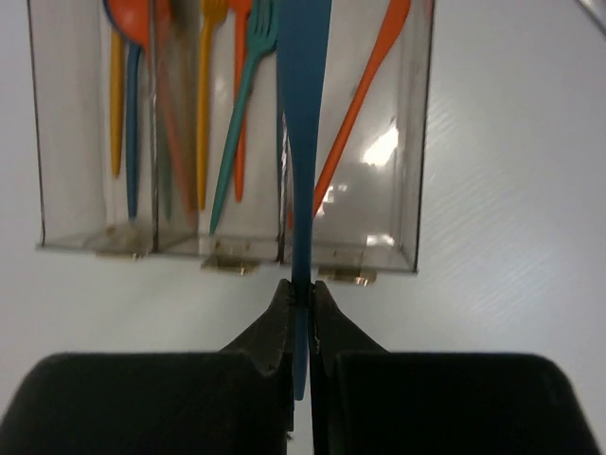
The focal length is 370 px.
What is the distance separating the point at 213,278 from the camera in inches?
11.39

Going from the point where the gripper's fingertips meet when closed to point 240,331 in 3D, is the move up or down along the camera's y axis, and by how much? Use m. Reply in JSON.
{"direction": "down", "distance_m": 0.056}

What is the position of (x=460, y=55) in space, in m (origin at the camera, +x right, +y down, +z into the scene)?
(0.102, -0.117, 0.247)

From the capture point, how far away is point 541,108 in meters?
0.245

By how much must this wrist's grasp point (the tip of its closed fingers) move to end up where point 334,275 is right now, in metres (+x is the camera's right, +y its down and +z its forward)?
(0.019, 0.004, 0.080)

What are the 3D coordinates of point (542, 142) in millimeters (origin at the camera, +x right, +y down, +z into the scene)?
(157, -59, 247)

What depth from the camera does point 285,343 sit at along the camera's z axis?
3.33 inches

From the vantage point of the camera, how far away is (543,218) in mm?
253

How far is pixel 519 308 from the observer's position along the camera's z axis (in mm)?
263

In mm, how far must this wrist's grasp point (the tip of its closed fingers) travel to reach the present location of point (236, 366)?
113

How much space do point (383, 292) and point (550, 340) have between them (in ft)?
0.401

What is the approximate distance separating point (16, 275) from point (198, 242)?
0.170 m

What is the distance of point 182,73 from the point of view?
0.865 ft

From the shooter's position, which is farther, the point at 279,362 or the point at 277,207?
the point at 277,207

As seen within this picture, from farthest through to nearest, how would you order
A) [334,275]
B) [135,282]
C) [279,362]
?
1. [135,282]
2. [334,275]
3. [279,362]

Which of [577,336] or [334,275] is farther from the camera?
[577,336]

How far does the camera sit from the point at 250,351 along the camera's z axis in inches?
3.10

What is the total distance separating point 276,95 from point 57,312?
0.839 ft

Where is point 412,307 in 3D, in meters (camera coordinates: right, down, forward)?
(0.077, 0.057, 0.273)

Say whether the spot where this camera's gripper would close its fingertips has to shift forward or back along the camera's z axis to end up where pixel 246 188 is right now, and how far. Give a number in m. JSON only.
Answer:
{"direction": "forward", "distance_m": 0.125}

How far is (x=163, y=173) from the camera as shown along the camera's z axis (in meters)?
0.275

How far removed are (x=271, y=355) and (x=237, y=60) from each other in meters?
0.235

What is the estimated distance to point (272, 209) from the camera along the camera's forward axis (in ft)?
0.898

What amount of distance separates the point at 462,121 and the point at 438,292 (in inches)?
4.74

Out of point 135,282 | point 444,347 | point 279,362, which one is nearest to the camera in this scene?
point 279,362

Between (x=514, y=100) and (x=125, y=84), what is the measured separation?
0.903 ft
